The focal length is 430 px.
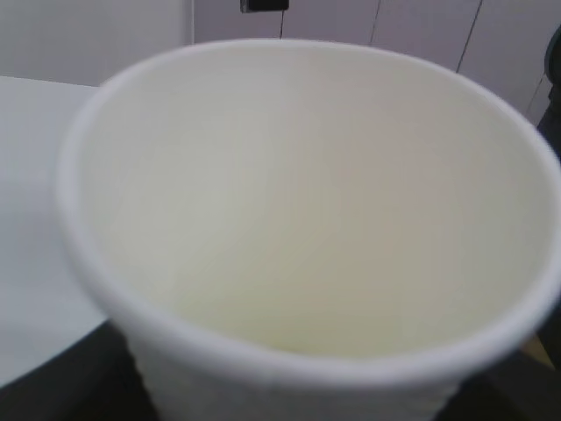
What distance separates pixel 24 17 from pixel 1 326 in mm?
710

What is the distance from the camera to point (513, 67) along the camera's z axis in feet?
5.16

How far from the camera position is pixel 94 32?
879 millimetres

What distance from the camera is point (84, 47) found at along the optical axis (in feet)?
2.87

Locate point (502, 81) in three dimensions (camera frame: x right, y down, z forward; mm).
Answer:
(821, -425, 1609)

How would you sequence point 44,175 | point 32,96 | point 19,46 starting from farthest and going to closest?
point 19,46, point 32,96, point 44,175

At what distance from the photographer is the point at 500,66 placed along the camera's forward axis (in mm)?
1584

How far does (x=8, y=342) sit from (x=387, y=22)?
1620mm

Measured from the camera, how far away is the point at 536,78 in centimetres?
157.6

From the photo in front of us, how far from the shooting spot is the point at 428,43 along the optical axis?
1.60m

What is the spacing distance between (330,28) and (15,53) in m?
1.13

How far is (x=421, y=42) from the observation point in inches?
63.07

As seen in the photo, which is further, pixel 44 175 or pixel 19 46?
pixel 19 46

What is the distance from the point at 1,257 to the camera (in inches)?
11.21

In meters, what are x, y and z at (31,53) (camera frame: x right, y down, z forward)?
(-0.454, -0.262, 0.795)

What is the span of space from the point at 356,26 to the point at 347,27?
32 millimetres

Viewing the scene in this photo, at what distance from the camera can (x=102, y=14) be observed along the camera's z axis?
2.895 ft

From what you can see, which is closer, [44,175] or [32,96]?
[44,175]

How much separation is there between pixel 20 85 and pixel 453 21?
146.3 cm

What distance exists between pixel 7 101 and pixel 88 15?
473 mm

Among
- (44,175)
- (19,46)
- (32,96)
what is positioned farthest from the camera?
(19,46)

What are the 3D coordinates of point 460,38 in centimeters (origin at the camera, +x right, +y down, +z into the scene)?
(64.6, -56.7, 156.2)
